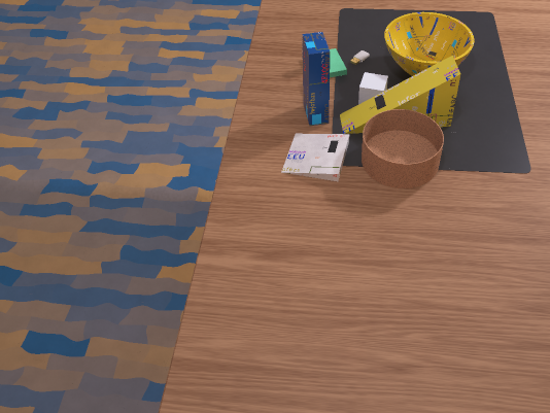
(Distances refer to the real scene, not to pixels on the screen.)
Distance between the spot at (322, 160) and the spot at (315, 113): 90 millimeters
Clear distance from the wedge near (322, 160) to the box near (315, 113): 22 millimeters
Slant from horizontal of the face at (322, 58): 89°
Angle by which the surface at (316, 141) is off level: 11°
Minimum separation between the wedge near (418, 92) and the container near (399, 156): 7 millimeters
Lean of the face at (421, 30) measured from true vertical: 30°
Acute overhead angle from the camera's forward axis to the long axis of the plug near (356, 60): 46°
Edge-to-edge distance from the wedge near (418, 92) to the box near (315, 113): 19 millimeters
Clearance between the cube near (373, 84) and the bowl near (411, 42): 32 millimeters
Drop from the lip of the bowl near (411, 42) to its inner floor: 60 millimeters
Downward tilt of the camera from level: 49°
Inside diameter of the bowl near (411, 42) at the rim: 137 millimeters
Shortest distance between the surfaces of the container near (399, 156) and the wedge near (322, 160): 24 millimeters
